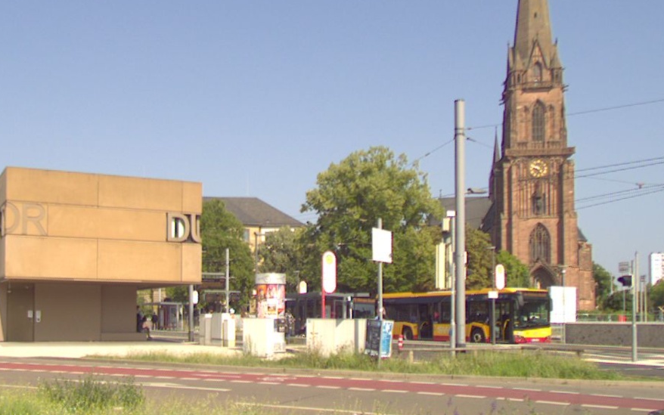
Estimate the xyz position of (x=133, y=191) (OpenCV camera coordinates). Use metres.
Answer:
(-9.07, -0.78, 33.84)

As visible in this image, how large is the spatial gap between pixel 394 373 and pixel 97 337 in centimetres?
2226

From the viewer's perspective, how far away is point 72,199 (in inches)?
1272

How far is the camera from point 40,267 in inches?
1226

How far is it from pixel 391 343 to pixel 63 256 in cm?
1859

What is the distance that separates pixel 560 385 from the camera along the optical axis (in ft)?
54.3

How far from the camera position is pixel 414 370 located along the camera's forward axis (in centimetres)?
1776

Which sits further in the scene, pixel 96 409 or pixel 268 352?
pixel 268 352

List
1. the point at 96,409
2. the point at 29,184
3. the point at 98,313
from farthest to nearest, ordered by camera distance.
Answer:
the point at 98,313 → the point at 29,184 → the point at 96,409

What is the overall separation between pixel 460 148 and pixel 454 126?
59 centimetres

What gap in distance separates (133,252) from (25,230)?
16.2 ft

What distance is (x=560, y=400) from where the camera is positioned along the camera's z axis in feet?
43.8

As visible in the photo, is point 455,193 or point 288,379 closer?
point 288,379

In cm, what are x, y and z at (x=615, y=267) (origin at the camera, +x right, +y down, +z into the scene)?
(998, 218, 2893)

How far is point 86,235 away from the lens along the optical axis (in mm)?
32440

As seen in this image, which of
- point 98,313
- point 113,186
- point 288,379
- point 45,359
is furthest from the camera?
point 98,313

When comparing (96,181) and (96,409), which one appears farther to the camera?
(96,181)

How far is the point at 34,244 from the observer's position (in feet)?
102

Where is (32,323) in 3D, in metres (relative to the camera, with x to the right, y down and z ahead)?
(-14.25, 5.29, 34.00)

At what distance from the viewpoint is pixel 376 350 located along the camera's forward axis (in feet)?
60.0

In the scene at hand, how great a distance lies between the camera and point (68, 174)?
32345 millimetres

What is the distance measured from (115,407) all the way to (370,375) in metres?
9.22

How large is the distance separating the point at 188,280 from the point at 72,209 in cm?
627
